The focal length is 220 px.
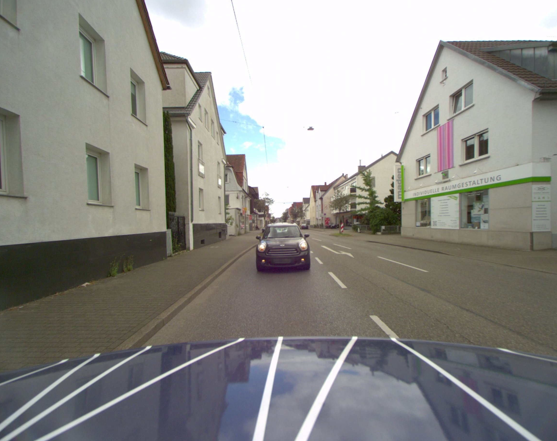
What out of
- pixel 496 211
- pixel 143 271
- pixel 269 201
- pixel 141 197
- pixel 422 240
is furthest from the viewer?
pixel 269 201

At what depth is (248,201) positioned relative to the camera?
37.4m

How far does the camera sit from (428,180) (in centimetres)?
1579

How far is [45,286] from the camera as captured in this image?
172 inches

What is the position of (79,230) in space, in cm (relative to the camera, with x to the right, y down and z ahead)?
(-466, 24, 521)

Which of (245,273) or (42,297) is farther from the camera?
(245,273)

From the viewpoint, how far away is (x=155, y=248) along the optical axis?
27.5 feet

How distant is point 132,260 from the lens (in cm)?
701

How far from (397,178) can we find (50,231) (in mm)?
20613

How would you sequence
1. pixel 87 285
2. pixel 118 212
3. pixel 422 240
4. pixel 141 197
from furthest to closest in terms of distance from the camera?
pixel 422 240
pixel 141 197
pixel 118 212
pixel 87 285

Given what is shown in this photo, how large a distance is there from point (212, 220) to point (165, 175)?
6071 mm

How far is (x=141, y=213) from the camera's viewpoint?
7934 mm

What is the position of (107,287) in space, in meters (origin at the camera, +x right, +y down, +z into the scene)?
(-4.36, 1.70, 5.61)

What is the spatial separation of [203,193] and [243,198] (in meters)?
18.0

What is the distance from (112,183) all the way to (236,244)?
11068 mm

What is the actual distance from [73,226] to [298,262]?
5678mm

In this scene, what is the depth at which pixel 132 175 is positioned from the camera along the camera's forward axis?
7421 mm

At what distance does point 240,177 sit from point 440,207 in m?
24.3

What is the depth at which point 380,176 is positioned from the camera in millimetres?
36276

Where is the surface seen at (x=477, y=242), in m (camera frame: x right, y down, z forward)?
(10.89, 1.23, 11.81)

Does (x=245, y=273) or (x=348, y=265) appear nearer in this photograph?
(x=245, y=273)

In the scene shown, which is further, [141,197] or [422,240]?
[422,240]

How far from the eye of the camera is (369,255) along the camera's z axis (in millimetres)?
10782
